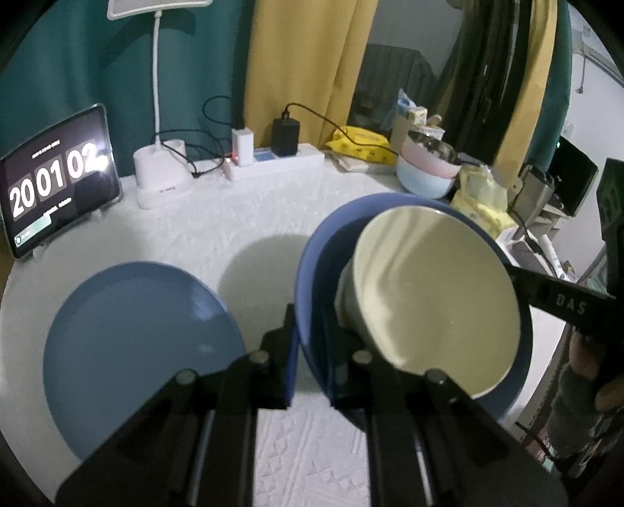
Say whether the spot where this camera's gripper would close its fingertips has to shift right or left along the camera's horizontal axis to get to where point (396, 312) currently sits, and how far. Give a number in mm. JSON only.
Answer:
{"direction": "right", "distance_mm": 62}

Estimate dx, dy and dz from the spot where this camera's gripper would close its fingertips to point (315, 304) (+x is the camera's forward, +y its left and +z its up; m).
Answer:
(-0.012, -0.003, 0.008)

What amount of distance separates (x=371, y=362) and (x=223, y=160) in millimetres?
411

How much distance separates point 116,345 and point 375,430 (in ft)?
0.711

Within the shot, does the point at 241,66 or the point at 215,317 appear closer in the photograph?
the point at 215,317

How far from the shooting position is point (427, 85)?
0.906m

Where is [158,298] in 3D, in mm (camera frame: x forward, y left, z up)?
(184, 138, -43)

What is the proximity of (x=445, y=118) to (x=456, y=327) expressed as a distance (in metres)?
1.273

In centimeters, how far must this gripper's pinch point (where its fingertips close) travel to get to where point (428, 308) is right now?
9.3

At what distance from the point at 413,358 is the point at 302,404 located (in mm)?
94

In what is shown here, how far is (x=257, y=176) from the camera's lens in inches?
15.55

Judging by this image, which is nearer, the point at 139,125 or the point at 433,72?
the point at 139,125

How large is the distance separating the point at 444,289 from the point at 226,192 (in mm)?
325

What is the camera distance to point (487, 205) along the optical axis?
33.0cm

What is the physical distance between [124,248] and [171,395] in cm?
27.5

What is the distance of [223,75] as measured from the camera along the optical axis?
329mm

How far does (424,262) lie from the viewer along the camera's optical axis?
0.522ft

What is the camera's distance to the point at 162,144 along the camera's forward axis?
0.994ft

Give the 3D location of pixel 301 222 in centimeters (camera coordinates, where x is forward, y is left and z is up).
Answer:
(32.5, 1.1, 4.0)

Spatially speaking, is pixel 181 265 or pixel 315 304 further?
pixel 181 265

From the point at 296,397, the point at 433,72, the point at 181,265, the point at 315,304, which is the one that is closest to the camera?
the point at 315,304

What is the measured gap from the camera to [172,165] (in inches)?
12.69

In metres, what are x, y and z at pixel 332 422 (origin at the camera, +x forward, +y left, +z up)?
(0.155, -0.018, -0.136)

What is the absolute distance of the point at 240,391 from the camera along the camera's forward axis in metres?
0.060

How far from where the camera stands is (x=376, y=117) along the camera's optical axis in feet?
2.620

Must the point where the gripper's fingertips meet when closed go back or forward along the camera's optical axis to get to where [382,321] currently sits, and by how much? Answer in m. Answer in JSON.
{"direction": "forward", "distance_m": 0.028}

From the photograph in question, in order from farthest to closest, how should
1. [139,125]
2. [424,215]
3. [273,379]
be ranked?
[139,125] > [424,215] > [273,379]
